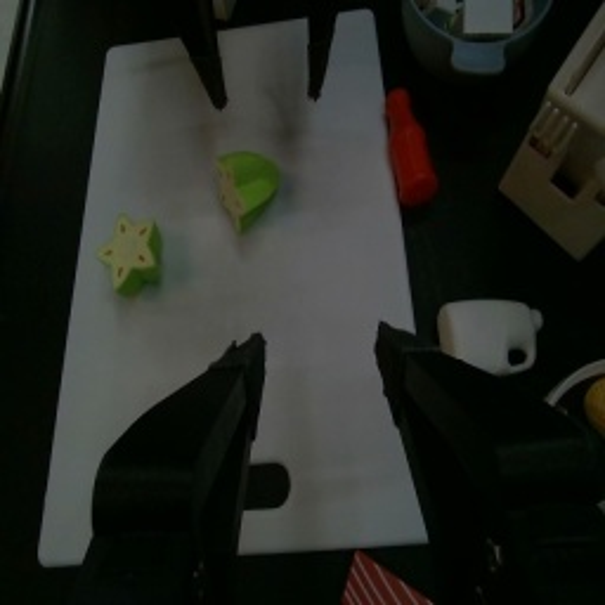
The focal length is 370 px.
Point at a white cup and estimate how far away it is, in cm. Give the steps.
Pixel: (485, 334)
Edges: (440, 337), (535, 337)
Span in pixels = 535 - 440 = 95 px
Real span ~ 5.8 cm
Distance = focal length * real span / span in pixels = 370 * 5.8 / 95 = 22.6 cm
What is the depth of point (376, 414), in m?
0.238
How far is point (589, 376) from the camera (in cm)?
22.8
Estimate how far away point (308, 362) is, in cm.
25.2
